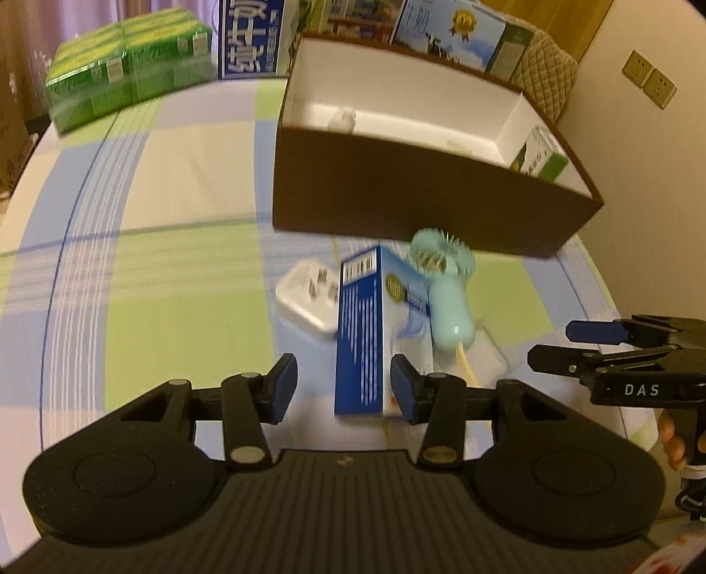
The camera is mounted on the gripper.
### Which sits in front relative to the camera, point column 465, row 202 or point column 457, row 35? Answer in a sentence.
It looks like point column 465, row 202 is nearer.

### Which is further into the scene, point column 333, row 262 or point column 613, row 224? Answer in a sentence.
Point column 613, row 224 is farther.

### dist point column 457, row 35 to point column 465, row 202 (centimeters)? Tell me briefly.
Somewhere around 37.7 centimeters.

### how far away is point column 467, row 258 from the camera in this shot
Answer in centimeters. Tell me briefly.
Roughly 28.6 centimeters.

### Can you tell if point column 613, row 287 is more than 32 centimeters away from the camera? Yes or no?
Yes.

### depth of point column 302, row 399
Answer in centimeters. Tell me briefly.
23.4 centimeters.

